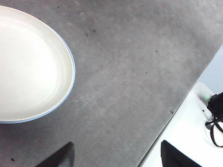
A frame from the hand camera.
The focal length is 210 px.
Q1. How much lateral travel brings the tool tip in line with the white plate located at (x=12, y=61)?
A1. 16.7 centimetres to the left

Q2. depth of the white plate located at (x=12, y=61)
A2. 33.2 centimetres

